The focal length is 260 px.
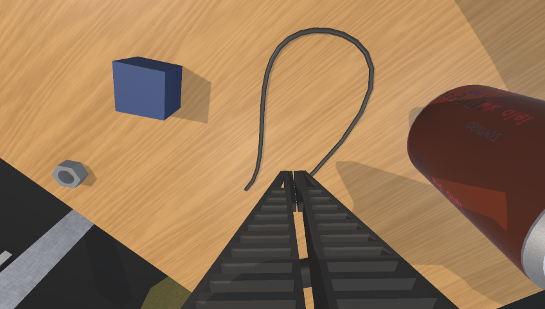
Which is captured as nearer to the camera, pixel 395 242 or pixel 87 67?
pixel 87 67

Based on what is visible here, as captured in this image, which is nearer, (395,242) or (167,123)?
(167,123)

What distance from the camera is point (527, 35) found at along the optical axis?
164 mm

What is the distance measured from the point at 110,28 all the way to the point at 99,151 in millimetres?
94

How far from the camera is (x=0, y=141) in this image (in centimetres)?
20.2

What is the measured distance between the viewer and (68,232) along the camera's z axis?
47.19 inches

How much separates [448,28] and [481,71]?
0.128ft

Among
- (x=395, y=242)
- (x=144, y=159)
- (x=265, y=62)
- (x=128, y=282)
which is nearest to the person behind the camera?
(x=265, y=62)

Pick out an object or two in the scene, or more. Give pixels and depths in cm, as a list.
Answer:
- nut [67, 177]: 21.0 cm
- cube [146, 87]: 15.2 cm
- can [489, 166]: 12.0 cm

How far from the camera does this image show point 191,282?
0.27 metres

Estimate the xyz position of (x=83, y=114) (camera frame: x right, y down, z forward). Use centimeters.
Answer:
(-14.2, -3.0, 19.1)

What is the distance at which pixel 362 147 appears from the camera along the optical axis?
19.9 centimetres

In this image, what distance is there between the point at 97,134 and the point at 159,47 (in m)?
0.09

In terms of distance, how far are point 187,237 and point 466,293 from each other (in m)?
0.29

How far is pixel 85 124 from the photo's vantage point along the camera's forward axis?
194 mm

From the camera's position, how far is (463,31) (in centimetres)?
16.3

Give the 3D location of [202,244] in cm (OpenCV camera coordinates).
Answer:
(-6.7, 8.7, 24.6)

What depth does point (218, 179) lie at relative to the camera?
214 mm
